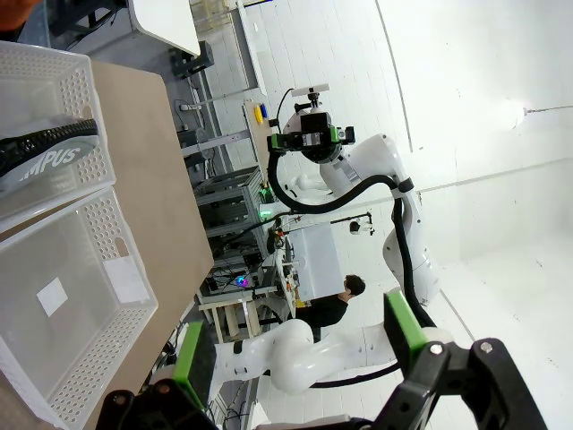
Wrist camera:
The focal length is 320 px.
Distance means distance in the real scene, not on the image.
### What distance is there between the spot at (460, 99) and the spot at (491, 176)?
1.16 metres

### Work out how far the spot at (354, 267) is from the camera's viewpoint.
4.44 metres

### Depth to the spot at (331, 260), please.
3.23 metres

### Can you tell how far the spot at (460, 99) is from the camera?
3.52 metres

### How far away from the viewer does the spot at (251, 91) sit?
3.60 metres

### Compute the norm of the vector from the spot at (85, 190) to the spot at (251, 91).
3.52 metres

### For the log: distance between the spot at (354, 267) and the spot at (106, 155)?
4.28 metres

